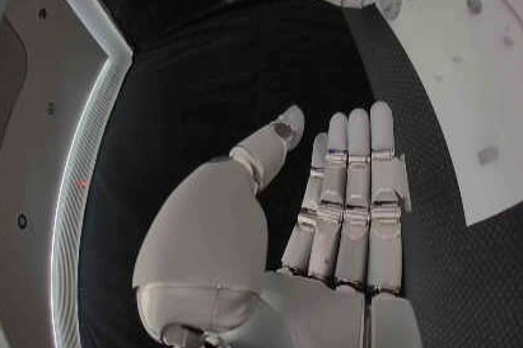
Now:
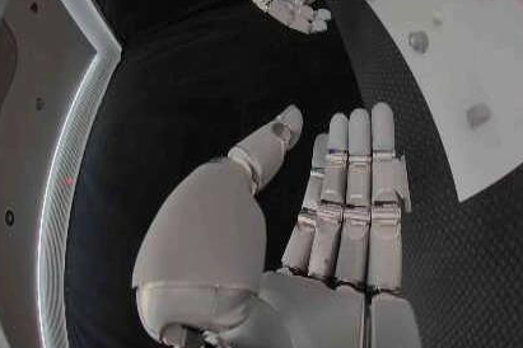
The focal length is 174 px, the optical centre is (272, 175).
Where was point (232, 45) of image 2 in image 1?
[243, 49]
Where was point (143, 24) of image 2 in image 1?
[153, 27]
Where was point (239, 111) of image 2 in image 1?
[252, 117]
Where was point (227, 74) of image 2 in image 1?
[239, 79]
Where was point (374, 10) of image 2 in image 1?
[394, 31]
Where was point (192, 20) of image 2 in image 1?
[203, 24]
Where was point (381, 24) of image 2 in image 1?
[399, 46]
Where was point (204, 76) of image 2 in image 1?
[215, 81]
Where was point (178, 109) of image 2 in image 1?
[190, 114]
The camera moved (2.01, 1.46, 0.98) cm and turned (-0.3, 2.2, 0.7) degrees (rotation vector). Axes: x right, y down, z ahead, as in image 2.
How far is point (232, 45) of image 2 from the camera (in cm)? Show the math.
In image 1: (243, 49)
Lens distortion: too large to triangulate
Estimated depth ≈ 81.2 cm
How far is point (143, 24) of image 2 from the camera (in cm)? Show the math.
In image 1: (153, 27)
Lens distortion: too large to triangulate
Estimated depth ≈ 98.0 cm
